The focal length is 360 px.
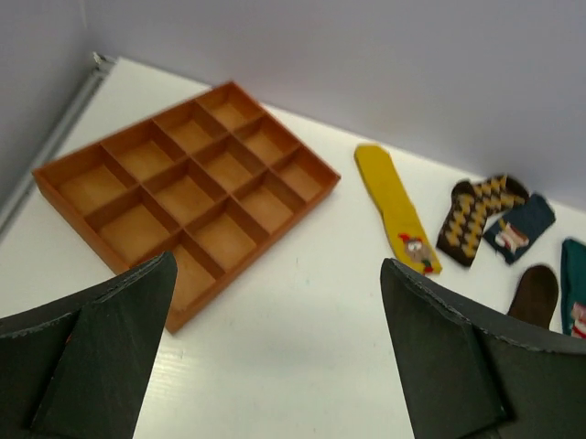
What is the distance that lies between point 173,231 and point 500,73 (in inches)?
22.68

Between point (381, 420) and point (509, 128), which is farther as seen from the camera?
point (509, 128)

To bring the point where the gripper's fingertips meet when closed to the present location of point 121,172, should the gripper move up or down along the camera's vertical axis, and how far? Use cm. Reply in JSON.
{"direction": "up", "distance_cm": 8.7}

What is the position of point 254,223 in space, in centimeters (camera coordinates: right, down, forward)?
(-5.3, 0.2, 50.9)

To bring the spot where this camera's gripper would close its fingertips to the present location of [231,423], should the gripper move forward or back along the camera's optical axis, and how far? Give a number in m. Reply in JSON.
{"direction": "forward", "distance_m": 0.259}

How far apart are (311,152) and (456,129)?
0.309 m

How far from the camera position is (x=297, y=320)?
0.496 m

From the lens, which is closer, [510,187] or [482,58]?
[482,58]

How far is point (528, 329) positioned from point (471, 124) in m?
0.701

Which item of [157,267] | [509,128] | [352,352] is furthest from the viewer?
[509,128]

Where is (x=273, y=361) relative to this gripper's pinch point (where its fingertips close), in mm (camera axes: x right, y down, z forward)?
(-18, 162, 309)

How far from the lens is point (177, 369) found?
42.0 cm

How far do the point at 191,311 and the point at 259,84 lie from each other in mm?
435

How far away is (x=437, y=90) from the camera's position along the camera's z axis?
627mm

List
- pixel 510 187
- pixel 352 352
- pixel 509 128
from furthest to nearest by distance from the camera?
pixel 510 187 > pixel 509 128 > pixel 352 352

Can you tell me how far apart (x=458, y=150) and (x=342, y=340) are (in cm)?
47.9

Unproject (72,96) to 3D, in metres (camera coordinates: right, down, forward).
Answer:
(-0.371, -0.213, 0.601)

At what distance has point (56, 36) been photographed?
0.513 meters

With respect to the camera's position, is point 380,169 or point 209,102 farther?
point 380,169

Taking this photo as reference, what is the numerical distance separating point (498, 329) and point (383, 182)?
623 mm

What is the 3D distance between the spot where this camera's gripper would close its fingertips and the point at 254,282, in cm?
36.6

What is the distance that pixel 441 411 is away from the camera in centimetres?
8.9

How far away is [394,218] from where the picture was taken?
2.096 feet

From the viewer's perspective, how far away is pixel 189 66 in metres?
0.645

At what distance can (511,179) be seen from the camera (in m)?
0.783

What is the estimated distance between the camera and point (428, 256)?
612 millimetres

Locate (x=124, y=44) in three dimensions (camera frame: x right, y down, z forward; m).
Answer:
(-0.294, -0.312, 0.622)
